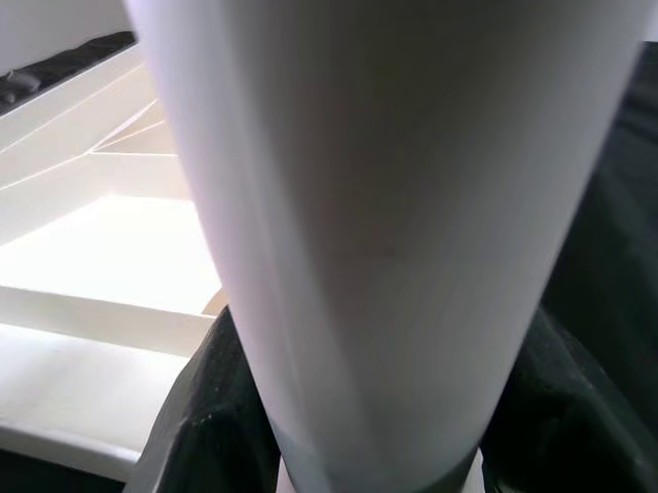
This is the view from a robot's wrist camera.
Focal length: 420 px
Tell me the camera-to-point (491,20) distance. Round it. 4 centimeters
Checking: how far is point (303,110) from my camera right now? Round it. 4 centimeters
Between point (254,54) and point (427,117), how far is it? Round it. 2 centimeters
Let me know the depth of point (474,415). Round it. 6 centimeters
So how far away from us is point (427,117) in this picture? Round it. 4 centimeters
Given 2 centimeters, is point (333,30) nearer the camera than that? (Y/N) N
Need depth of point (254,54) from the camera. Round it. 4 centimeters
